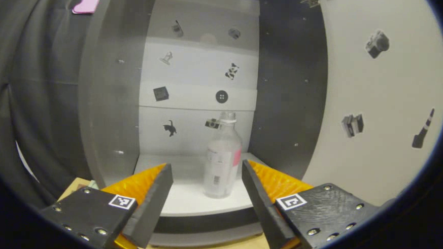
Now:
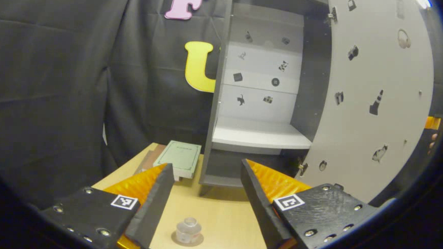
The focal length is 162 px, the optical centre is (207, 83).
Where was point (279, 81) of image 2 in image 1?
[228, 94]
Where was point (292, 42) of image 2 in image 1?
[244, 36]
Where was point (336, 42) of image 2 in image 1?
[333, 29]
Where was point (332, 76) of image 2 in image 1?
[333, 84]
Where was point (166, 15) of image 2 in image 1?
[74, 9]
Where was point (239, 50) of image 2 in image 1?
[162, 51]
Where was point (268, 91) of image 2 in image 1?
[211, 110]
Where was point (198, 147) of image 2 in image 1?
hidden
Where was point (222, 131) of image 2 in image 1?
hidden
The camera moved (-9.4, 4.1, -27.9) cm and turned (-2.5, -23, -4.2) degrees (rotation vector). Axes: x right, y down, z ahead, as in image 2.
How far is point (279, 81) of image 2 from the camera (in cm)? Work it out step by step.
Same point in image 1: (228, 94)
Lens distortion: too large to triangulate
Estimated depth ≈ 71.4 cm
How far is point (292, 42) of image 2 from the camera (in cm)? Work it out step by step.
Same point in image 1: (244, 36)
Lens distortion: too large to triangulate
Estimated depth ≈ 69.7 cm
